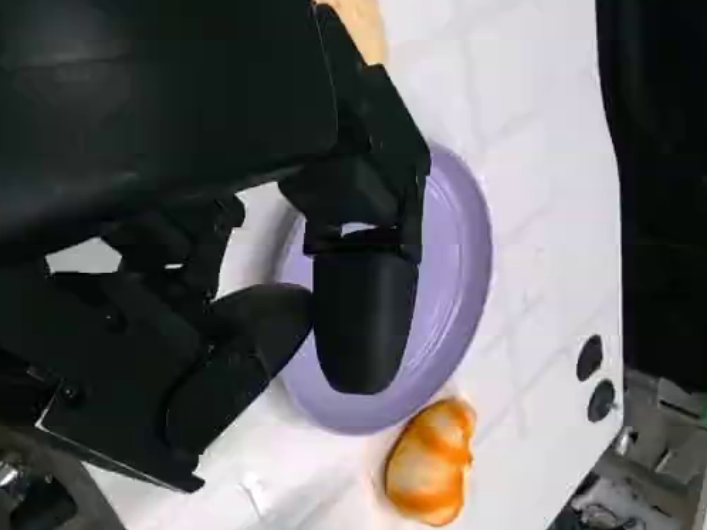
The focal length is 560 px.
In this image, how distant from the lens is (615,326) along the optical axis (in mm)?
683

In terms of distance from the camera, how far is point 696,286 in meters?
0.867

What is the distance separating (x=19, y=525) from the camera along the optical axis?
2.769ft

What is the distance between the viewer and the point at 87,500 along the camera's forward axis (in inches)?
38.38

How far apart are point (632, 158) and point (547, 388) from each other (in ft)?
1.442

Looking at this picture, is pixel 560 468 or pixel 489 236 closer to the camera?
pixel 489 236

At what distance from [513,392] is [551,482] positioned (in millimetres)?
195

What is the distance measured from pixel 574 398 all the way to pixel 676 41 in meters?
0.484

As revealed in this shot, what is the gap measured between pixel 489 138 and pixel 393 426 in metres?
0.238

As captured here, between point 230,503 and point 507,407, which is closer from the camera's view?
point 230,503

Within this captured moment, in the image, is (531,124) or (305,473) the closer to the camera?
(305,473)

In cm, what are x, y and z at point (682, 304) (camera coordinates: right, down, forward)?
(52.9, 6.4, 89.8)

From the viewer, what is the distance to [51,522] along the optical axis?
87.6cm

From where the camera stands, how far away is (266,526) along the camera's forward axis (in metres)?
0.366

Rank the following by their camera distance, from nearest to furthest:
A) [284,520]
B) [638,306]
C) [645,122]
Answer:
[284,520], [645,122], [638,306]

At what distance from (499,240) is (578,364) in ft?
0.814

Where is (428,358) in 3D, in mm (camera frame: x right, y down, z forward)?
(58, 73, 432)

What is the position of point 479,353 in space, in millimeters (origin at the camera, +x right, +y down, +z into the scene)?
(111, 79, 496)

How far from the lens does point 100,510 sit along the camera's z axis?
99.4cm

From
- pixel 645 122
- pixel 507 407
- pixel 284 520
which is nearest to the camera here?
pixel 284 520

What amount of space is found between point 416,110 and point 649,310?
2.468 ft

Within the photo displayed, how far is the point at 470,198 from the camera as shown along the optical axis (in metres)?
0.406

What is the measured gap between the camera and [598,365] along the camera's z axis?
67.4cm
